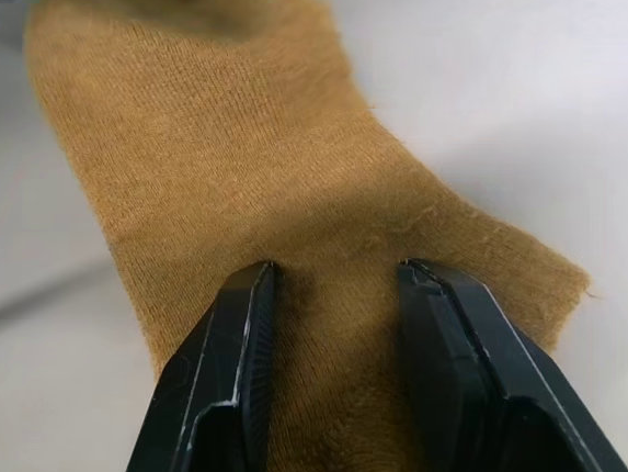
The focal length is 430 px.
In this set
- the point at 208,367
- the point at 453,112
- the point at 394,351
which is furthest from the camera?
the point at 453,112

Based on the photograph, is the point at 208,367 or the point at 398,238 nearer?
the point at 208,367

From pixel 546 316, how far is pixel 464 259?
0.066 feet

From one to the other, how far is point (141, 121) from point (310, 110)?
0.145 feet

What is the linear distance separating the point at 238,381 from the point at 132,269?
50 millimetres

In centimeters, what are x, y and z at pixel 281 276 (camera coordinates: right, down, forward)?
(-0.8, 0.9, 9.9)

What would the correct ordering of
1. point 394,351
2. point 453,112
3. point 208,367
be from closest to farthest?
1. point 208,367
2. point 394,351
3. point 453,112

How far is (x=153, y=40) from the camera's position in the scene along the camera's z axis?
0.114 meters

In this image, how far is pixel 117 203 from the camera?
0.340 ft

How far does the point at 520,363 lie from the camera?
0.063m

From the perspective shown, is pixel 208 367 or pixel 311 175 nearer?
pixel 208 367

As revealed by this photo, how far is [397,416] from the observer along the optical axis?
3.36 inches

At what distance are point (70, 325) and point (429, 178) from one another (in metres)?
0.093

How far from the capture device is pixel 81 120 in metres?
0.111

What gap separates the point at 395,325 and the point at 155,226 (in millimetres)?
60

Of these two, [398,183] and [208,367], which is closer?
[208,367]

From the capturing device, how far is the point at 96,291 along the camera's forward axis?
104 millimetres

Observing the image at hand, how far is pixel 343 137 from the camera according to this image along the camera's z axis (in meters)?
0.110

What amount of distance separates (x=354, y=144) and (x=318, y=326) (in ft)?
0.153

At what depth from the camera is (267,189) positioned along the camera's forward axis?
10.5 centimetres

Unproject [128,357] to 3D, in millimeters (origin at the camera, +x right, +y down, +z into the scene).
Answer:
(-42, 28, 97)

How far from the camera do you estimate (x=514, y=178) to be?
12.1 centimetres

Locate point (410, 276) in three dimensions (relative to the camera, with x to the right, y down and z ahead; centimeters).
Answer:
(1.9, 0.8, 8.8)
